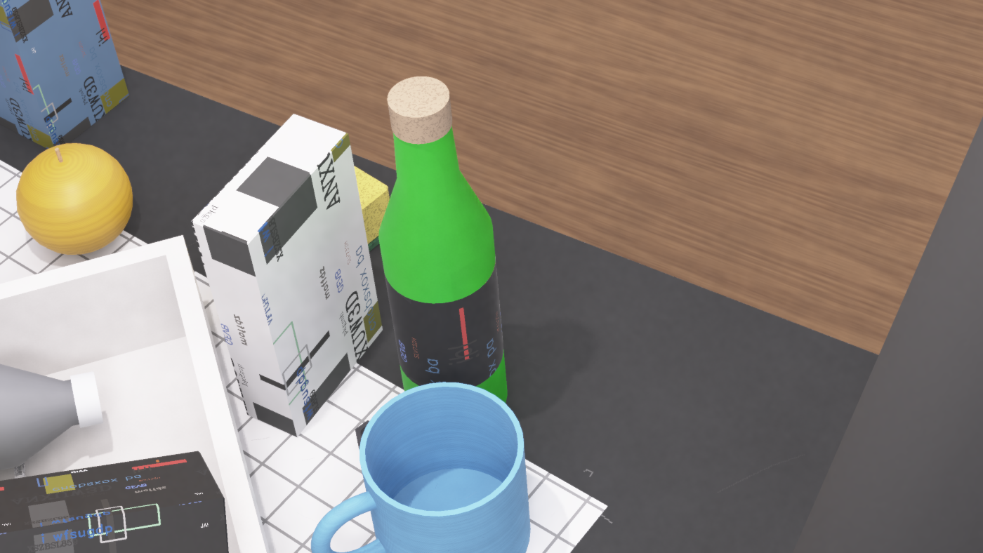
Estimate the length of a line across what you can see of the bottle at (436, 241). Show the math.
Real size ≈ 5.8 cm
Edge pixels: (381, 247), (492, 236)
Apparent size = √((492 - 381)² + (247 - 236)²) = 112 px
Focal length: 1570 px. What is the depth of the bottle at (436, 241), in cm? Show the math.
Distance = focal length × real size / apparent size = 1570 × 5.8 / 112 = 81.3 cm
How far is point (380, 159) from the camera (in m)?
2.05
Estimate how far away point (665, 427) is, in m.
0.90
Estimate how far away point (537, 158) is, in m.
2.03
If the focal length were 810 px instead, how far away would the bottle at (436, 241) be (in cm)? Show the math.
Distance = focal length × real size / apparent size = 810 × 5.8 / 112 = 41.9 cm
